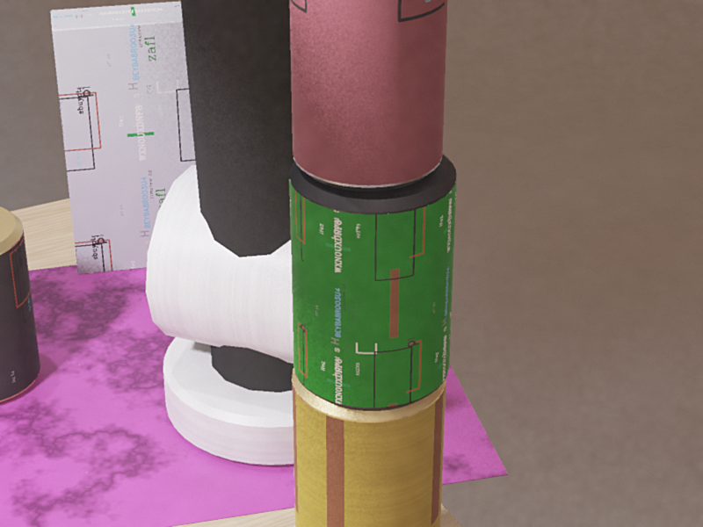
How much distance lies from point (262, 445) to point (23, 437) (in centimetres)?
15.1

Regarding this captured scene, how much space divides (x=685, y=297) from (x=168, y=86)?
149.2 centimetres

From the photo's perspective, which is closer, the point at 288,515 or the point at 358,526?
the point at 358,526

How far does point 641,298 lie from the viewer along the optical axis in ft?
7.735

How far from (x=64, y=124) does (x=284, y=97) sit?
277 mm

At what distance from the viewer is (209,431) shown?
891 millimetres

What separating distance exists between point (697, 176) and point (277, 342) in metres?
1.977

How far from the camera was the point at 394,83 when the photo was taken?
0.620 metres

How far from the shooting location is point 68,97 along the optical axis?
1.015 m

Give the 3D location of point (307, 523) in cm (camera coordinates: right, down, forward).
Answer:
(-2.2, 12.8, 74.8)

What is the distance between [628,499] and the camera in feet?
6.353

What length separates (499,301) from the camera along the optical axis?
234.9 centimetres

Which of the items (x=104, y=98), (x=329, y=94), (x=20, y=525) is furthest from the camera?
(x=104, y=98)

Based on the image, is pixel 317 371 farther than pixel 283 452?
No

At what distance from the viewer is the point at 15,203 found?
2.626 metres

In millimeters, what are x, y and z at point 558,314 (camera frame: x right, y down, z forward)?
(316, 77, 2318)

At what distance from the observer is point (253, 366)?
89.2cm

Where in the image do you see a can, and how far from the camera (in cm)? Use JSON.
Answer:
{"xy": [373, 289], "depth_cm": 65.9}
